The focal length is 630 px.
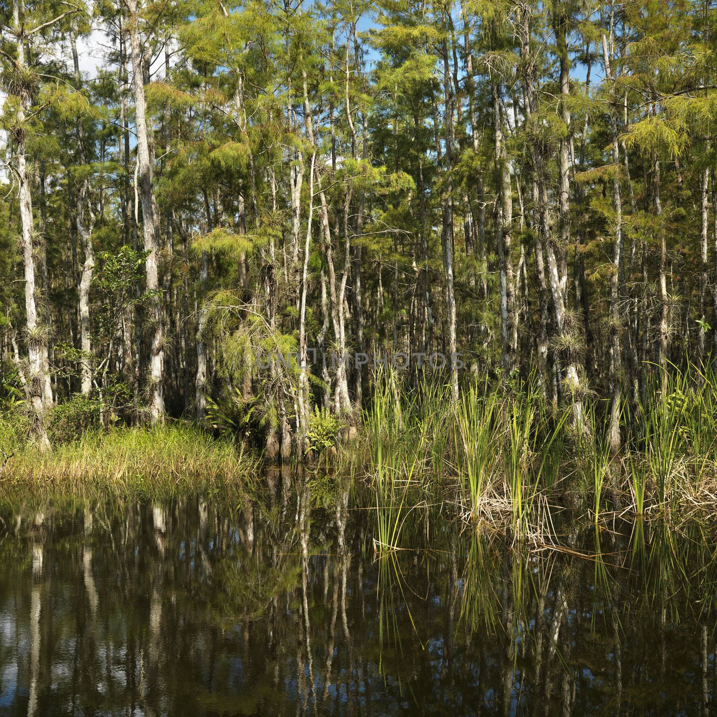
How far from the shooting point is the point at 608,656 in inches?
151

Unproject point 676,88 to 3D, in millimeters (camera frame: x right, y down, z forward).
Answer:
(5521, -4696, 10883)

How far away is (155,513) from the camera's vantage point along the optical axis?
781 centimetres

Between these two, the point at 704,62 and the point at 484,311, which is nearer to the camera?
the point at 704,62

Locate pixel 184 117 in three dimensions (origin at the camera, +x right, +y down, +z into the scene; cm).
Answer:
(-501, -695, 1805)

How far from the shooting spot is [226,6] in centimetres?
1343

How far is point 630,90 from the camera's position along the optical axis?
11516mm

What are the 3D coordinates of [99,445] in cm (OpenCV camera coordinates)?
(-455, 153, 1102)

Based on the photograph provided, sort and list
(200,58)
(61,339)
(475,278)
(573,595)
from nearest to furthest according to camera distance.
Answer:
(573,595) → (200,58) → (475,278) → (61,339)

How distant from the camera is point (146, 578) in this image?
5438 millimetres

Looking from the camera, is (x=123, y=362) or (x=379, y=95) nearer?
(x=379, y=95)

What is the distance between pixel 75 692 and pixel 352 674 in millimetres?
1568

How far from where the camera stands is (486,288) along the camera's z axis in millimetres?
18906

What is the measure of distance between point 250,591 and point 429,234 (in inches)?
717

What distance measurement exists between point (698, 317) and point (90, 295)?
80.5 feet

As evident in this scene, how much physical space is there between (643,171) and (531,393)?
1517cm

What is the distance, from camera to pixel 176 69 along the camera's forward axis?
15922 millimetres

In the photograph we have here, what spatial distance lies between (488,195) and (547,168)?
1962 millimetres

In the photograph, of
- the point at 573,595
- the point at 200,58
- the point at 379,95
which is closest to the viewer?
the point at 573,595

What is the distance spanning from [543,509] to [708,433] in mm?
1853

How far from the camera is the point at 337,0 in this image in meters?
14.7

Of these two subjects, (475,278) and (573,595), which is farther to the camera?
(475,278)

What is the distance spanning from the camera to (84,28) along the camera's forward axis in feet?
54.0
